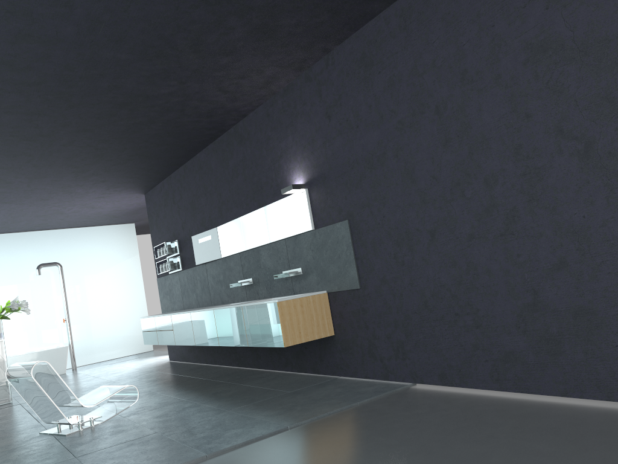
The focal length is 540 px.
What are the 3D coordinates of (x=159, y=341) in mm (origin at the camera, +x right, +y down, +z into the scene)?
(-2806, 1820, 10011)

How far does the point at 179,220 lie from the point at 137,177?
1.16m

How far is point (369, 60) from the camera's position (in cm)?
563

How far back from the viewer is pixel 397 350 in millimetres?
5732

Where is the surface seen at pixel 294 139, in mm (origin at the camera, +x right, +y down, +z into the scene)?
(-184, -1352, 6933)

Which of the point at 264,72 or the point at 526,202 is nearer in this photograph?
the point at 526,202

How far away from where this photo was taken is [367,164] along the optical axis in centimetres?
583

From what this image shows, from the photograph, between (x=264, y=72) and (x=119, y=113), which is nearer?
(x=264, y=72)

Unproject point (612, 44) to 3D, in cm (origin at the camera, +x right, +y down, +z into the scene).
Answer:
(207, -136, 365)

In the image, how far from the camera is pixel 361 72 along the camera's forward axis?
5.76 meters

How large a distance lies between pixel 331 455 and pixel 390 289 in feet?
7.39

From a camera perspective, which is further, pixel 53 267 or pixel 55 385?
pixel 53 267

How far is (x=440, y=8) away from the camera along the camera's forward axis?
15.8ft

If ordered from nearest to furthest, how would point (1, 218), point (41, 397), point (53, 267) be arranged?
1. point (41, 397)
2. point (1, 218)
3. point (53, 267)

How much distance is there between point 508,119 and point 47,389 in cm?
582

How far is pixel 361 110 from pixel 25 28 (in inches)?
129

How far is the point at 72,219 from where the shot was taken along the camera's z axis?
13.6 metres

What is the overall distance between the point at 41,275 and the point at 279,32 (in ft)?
37.7

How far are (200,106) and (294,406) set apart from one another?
4115 mm

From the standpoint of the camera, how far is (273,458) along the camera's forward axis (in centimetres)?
399

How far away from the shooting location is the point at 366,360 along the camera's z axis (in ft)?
20.3

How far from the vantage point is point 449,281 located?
5.04m

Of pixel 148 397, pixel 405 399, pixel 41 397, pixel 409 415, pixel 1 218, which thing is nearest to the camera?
pixel 409 415
